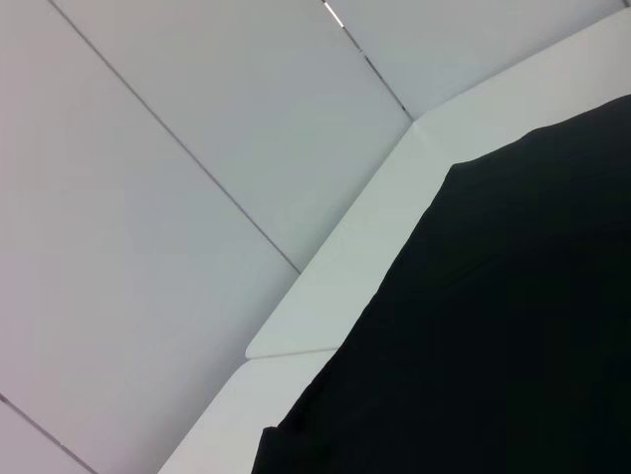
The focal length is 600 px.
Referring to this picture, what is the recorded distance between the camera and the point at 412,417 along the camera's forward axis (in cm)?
46.5

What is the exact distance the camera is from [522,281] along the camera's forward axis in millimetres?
505

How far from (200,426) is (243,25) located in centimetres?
59.7

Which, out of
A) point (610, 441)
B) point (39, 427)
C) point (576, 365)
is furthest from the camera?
point (39, 427)

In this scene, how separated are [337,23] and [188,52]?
0.298 m

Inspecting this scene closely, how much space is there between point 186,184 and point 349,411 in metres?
0.455

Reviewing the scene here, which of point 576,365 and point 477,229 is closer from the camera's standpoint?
point 576,365

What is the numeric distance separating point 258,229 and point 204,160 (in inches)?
5.09

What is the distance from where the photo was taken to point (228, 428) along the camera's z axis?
0.679m

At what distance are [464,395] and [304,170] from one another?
594 mm

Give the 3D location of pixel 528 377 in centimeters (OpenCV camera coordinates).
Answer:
(14.6, 9.7, 41.4)

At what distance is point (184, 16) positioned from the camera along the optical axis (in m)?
0.890

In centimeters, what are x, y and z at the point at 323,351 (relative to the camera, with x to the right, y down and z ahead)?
(0.9, 12.6, 66.3)

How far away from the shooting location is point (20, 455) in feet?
2.322

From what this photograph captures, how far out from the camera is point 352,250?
83.9 centimetres

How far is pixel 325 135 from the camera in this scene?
3.325ft

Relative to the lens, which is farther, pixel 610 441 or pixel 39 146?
pixel 39 146

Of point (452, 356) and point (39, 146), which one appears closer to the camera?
point (452, 356)

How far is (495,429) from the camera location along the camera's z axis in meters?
0.398

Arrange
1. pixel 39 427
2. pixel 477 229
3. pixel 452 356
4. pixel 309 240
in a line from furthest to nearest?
1. pixel 309 240
2. pixel 39 427
3. pixel 477 229
4. pixel 452 356

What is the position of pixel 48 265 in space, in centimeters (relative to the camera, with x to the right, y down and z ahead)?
(-32.7, 3.5, 74.7)

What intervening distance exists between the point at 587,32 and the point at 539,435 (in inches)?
27.39

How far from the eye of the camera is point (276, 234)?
3.064ft
